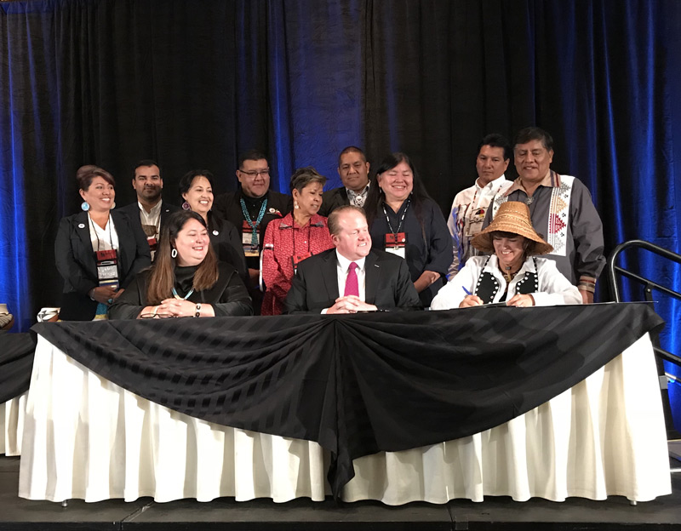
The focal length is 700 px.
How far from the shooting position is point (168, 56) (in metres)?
5.44

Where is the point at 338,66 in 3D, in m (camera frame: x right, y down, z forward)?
(-0.02, -1.53, 5.41)

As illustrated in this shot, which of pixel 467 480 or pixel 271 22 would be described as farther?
pixel 271 22

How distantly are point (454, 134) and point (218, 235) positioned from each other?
1971 mm

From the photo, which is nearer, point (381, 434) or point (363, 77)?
point (381, 434)

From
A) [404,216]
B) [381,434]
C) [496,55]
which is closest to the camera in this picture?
[381,434]

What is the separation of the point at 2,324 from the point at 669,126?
444 centimetres

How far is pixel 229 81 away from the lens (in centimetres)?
541

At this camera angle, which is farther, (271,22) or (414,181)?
(271,22)

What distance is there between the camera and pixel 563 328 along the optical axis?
98.0 inches

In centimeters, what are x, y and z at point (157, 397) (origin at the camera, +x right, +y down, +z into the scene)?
(-68, 49, 260)

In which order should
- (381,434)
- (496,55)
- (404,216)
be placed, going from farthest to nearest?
(496,55) > (404,216) > (381,434)

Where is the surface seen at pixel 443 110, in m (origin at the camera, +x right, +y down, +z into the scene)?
(0.74, -1.12, 5.06)

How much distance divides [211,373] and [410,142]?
298 centimetres

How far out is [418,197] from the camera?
392cm

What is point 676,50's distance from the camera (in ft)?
15.9

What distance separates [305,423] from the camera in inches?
98.8

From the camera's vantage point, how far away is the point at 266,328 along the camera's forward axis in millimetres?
2619

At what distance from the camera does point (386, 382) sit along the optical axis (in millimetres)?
2523

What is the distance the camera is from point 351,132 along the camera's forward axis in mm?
5398

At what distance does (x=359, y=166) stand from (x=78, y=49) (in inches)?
111

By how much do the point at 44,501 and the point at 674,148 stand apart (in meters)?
4.38

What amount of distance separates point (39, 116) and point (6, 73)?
473mm
